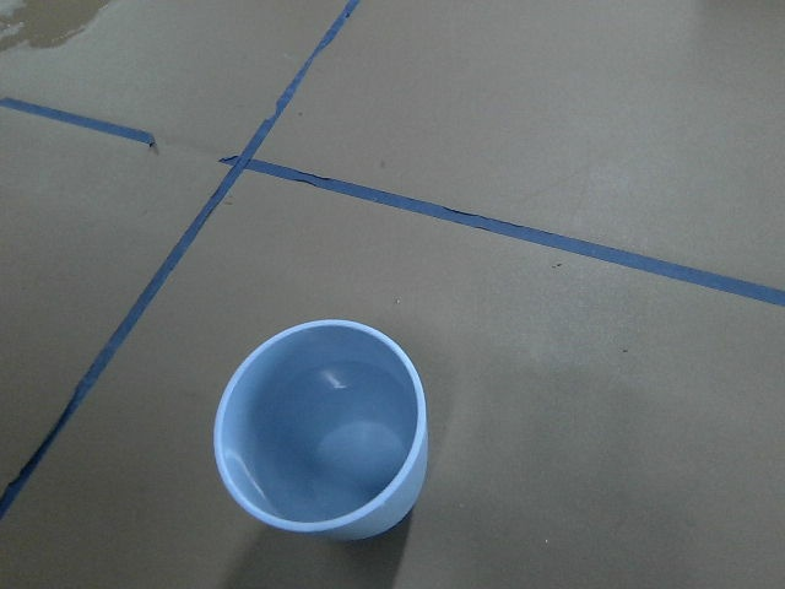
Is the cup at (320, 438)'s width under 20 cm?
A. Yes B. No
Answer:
A.
